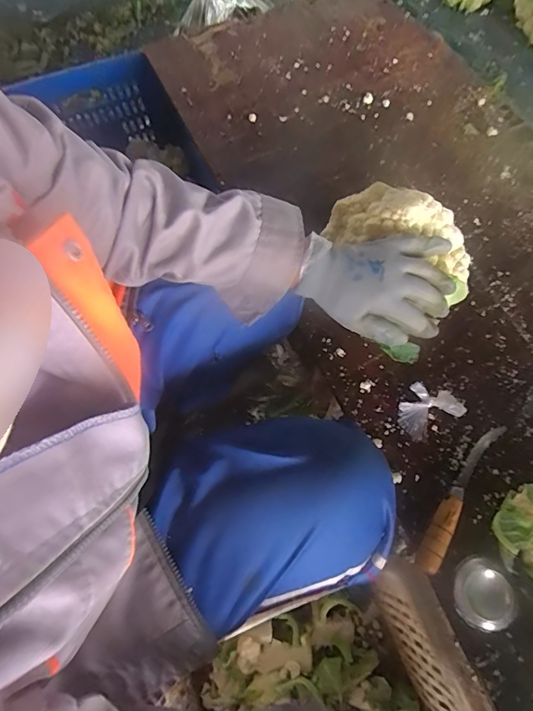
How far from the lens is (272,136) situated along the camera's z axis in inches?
28.53

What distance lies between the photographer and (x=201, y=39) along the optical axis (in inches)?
32.08

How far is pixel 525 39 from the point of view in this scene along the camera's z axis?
1246 millimetres

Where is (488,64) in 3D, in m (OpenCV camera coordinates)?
(0.631, -0.827, 1.211)

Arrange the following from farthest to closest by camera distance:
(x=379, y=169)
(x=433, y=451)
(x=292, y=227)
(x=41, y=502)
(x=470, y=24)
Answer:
(x=470, y=24)
(x=379, y=169)
(x=433, y=451)
(x=292, y=227)
(x=41, y=502)

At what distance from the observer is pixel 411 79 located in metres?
0.769

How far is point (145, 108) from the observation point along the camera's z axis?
3.068 ft

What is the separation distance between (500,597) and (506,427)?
189mm

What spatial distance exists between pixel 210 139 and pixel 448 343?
20.08 inches

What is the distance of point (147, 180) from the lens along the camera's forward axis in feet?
1.308

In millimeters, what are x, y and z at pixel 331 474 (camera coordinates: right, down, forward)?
(60, 110, 395)

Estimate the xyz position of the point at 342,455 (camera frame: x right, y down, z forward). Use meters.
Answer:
(0.072, 0.095, 0.406)

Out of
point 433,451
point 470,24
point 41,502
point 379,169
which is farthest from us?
point 470,24

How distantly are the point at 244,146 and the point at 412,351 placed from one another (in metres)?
0.458

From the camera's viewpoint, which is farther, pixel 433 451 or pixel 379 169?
pixel 379 169

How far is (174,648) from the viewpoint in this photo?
1.165 ft

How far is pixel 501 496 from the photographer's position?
1.616ft

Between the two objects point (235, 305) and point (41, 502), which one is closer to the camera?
point (41, 502)

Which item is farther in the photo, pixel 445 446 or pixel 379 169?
pixel 379 169

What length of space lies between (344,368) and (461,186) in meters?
0.361

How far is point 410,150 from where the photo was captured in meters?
0.699

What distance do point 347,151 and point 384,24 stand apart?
33.3 cm

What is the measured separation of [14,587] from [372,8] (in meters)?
1.076
